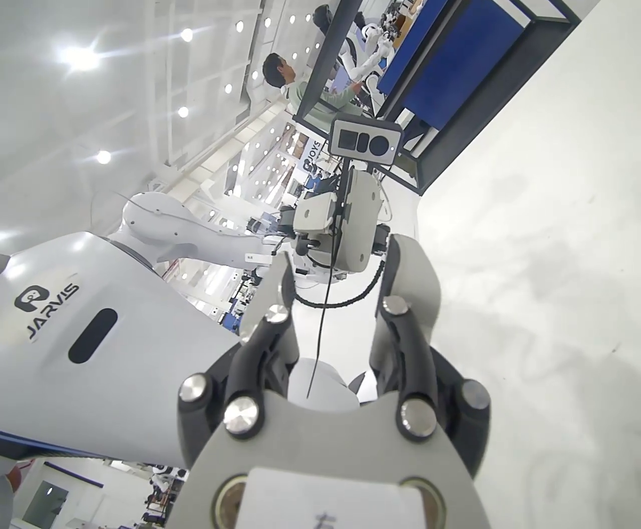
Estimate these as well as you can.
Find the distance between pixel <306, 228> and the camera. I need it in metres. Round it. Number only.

0.2

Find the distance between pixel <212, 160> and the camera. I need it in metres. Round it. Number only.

5.3

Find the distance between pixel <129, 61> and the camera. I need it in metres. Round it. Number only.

3.0

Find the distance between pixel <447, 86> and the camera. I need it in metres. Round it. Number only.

1.2

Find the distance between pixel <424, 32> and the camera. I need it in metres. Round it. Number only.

1.2

